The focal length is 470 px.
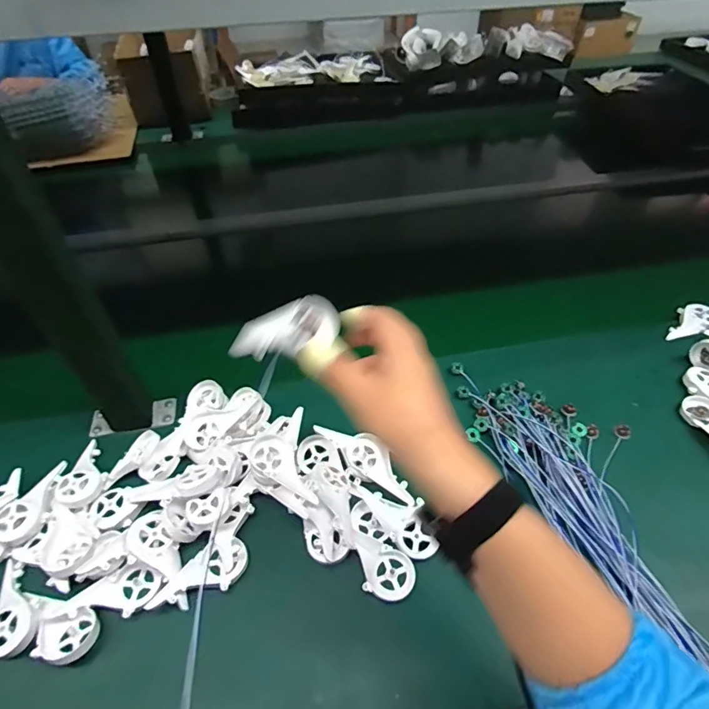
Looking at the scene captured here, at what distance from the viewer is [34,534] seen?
457 mm

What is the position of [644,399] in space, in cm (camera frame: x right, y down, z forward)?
(36.6, 5.7, 58.8)

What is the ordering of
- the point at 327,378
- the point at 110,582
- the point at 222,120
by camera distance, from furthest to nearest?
the point at 222,120 → the point at 110,582 → the point at 327,378

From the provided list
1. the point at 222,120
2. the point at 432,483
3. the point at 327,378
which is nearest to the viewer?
the point at 432,483

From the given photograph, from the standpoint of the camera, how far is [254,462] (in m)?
0.496

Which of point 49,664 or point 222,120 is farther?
point 222,120

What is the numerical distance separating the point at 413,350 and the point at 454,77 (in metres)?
1.197

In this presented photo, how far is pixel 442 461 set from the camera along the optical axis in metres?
0.298

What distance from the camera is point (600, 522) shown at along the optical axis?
464mm

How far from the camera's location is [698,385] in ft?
1.920

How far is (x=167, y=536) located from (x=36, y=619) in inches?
4.78

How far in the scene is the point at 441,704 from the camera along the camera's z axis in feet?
1.259

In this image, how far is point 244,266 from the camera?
152.8cm

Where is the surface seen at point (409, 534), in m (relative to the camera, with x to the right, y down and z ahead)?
(0.054, 0.176, 0.457)

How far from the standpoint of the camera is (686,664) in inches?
10.08

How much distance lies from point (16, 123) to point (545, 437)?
4.183 ft

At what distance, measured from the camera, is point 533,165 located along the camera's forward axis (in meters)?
1.463

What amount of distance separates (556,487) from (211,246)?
4.095ft

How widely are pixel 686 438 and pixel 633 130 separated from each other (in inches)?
42.90

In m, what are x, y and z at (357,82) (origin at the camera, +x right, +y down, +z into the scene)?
(0.007, -0.722, 1.237)

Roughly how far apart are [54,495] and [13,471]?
6.6cm

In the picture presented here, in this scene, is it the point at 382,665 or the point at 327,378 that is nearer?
the point at 327,378
